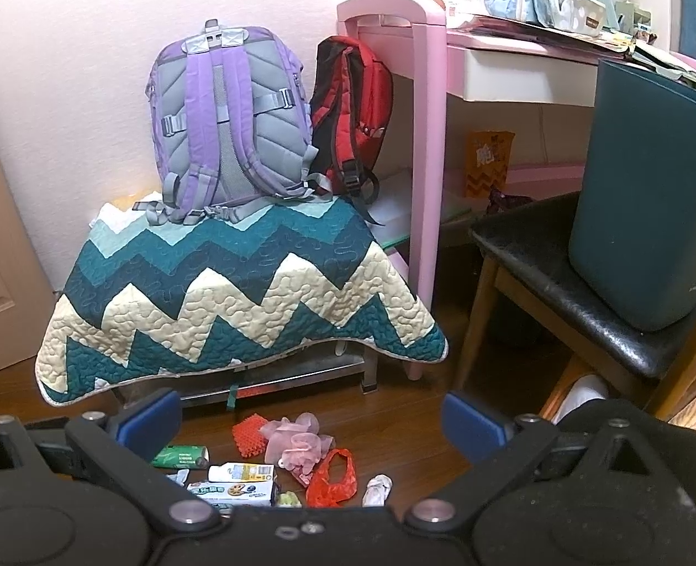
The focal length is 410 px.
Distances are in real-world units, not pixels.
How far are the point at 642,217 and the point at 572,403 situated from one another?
0.293 m

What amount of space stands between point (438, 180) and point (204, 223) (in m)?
0.476

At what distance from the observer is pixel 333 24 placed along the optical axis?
2.906 ft

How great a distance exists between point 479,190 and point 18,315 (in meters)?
1.413

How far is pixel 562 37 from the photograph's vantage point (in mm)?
477

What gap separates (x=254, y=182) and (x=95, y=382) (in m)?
0.525

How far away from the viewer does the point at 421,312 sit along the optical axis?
74.2cm

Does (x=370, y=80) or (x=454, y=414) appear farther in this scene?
(x=370, y=80)

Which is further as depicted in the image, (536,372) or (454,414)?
(536,372)

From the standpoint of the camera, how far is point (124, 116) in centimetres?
87.2

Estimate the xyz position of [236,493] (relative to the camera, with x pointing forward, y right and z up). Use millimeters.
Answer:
(666, -199, -387)

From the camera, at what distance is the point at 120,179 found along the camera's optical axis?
0.959 metres

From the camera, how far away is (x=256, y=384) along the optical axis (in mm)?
826

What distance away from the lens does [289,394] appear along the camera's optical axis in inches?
36.51

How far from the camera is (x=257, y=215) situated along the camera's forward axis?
0.826 m

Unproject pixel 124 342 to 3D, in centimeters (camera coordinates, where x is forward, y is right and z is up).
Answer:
(65.0, -39.5, -10.4)

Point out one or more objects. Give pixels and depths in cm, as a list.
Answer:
- dark teal bin [653,197]: 35.3 cm
- red bag [333,479]: 75.0 cm
- box [234,493]: 66.9 cm

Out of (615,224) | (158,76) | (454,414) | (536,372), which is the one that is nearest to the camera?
(454,414)
